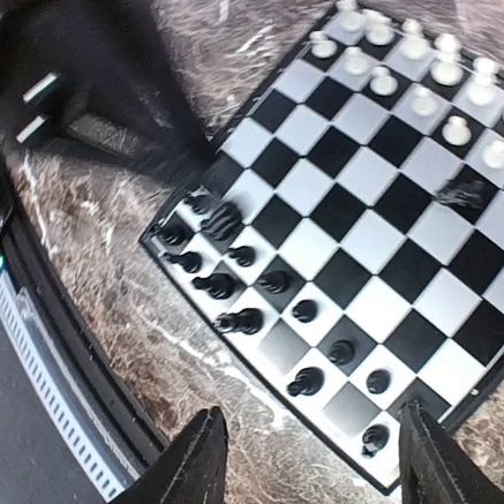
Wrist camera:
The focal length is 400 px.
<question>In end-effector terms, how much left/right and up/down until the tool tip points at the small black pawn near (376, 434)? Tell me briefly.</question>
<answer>You'd go 4.1 cm to the right and 12.8 cm down.</answer>
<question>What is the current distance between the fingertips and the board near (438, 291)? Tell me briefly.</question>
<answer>Looks like 16.6 cm.</answer>
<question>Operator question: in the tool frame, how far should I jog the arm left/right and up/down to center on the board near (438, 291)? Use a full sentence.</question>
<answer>Move the gripper 8.0 cm to the right and 5.2 cm down.</answer>
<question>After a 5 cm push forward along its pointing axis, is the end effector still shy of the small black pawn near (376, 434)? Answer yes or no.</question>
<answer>yes</answer>
